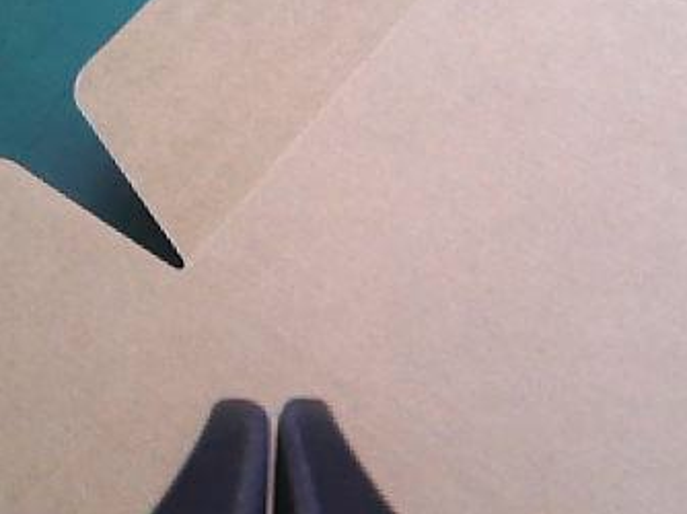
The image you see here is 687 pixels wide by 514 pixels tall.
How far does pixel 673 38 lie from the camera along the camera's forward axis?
0.35m

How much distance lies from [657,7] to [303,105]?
126 millimetres

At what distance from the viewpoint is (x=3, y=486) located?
0.31 metres

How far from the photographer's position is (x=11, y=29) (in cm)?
46.6

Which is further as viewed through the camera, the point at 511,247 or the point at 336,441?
the point at 511,247

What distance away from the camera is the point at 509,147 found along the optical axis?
34.4 cm

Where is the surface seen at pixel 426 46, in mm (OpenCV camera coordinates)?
(30, -75, 364)

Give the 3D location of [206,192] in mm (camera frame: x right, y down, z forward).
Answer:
(-48, -23, 350)

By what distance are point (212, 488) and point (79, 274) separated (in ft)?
0.84

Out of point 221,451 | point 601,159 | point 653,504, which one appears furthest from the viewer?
point 601,159

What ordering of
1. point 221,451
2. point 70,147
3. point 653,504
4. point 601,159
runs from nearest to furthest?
1. point 221,451
2. point 653,504
3. point 601,159
4. point 70,147

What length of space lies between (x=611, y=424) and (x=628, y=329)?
29 mm

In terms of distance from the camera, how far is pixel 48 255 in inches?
13.55

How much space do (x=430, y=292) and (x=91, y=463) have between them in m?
0.12

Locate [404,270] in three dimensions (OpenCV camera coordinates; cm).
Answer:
(1.9, 0.4, 33.0)

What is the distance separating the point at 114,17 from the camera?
477 mm

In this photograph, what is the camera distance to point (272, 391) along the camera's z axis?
0.32 meters

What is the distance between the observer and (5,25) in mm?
466

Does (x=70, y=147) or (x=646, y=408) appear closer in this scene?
(x=646, y=408)

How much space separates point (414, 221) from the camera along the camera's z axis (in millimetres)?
337

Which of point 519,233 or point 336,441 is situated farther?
point 519,233

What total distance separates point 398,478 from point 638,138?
0.14 m

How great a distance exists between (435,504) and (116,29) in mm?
281
